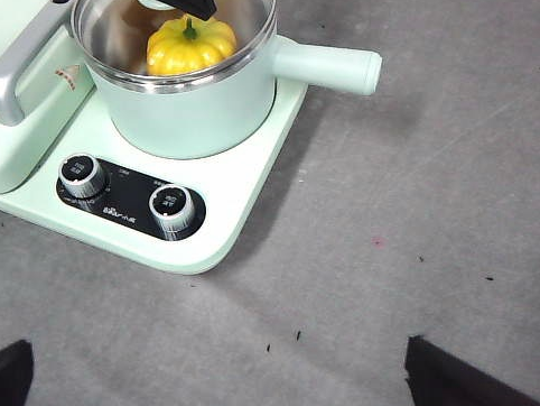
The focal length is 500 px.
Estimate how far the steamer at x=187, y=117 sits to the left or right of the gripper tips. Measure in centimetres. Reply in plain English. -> With respect to the gripper tips, the lateral displacement of the steamer at x=187, y=117 is 2.4 centimetres to the left.
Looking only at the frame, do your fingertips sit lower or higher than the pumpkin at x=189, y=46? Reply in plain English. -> In the frame, the fingertips appear lower than the pumpkin at x=189, y=46.
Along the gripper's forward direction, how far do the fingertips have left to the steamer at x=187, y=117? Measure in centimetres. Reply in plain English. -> The approach-axis offset between the TCP and the steamer at x=187, y=117 is 28.7 centimetres.
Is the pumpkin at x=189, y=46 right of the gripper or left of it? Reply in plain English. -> In the photo, the pumpkin at x=189, y=46 is found to the left of the gripper.
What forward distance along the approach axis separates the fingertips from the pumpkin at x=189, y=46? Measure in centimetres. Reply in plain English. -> The axial distance from the jaws to the pumpkin at x=189, y=46 is 34.4 centimetres.
